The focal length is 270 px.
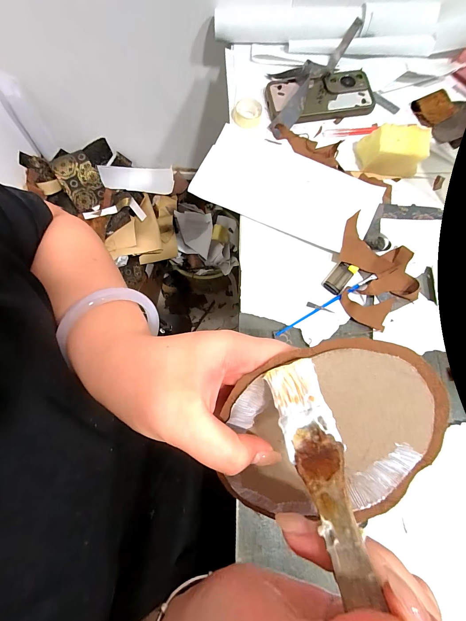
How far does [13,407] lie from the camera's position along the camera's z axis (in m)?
0.161

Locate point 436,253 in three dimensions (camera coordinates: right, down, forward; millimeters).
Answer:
(273, -77, 363)

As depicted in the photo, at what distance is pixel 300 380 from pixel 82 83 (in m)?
0.619

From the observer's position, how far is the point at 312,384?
0.138m

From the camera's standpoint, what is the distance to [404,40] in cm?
42.9

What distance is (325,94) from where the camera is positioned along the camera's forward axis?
415 mm

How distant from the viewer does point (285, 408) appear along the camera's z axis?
14.0cm

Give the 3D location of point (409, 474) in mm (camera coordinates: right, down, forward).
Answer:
(94, 87, 144)

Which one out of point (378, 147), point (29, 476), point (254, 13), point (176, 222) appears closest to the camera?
point (29, 476)

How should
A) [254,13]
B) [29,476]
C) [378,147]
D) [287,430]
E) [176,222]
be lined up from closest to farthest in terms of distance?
1. [287,430]
2. [29,476]
3. [378,147]
4. [254,13]
5. [176,222]

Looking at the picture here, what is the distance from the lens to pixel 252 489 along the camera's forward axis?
175 millimetres

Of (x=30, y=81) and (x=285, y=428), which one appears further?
(x=30, y=81)

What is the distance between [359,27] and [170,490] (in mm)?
721

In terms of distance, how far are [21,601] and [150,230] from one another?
27.18 inches

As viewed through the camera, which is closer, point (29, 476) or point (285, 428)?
point (285, 428)

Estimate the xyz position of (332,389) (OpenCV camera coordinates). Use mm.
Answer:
(54, 42, 146)

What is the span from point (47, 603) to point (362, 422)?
0.204m

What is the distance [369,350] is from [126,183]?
81.2 centimetres

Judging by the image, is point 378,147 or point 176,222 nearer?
point 378,147

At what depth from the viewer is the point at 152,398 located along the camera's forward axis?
5.79 inches

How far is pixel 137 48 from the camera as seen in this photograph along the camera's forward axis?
35.0 cm

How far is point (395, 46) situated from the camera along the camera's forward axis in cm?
43.3

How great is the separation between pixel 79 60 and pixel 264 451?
0.582 meters
